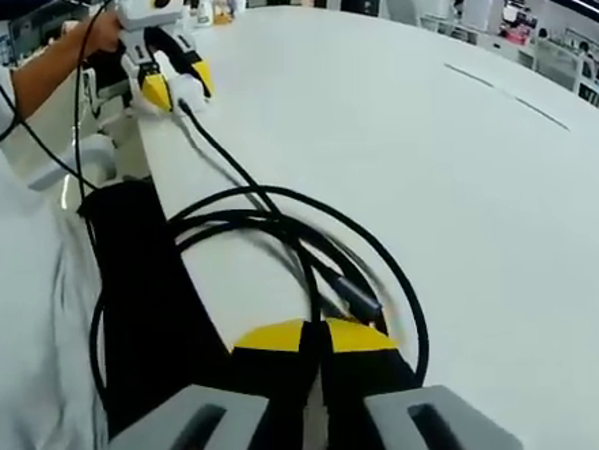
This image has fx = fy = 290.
depth of point (143, 55):
0.257 m
depth of point (314, 186):
0.204 m
depth of point (292, 21):
0.886 m
depth of point (227, 392):
0.062 m
